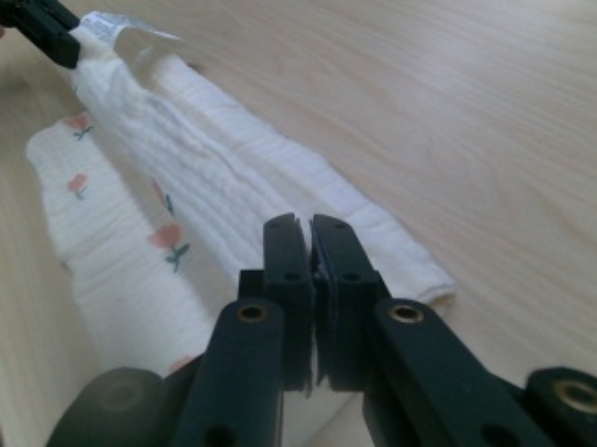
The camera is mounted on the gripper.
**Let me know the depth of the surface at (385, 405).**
Approx. 70 millimeters.

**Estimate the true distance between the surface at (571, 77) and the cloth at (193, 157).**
Approx. 225 millimeters.

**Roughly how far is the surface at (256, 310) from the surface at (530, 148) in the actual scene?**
Approx. 204 millimeters.

